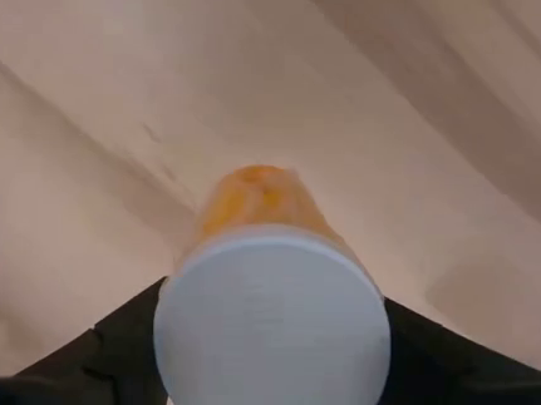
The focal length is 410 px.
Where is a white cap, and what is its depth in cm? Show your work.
Pixel: (271, 331)
Edge pixels: (155, 335), (389, 335)
Apparent span = 389 - 155 = 234 px
Actual span: about 4.3 cm
Depth = focal length * actual span / apparent span = 410 * 4.3 / 234 = 7.5 cm
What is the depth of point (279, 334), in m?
0.076
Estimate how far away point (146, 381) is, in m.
0.074
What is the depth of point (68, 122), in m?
0.203
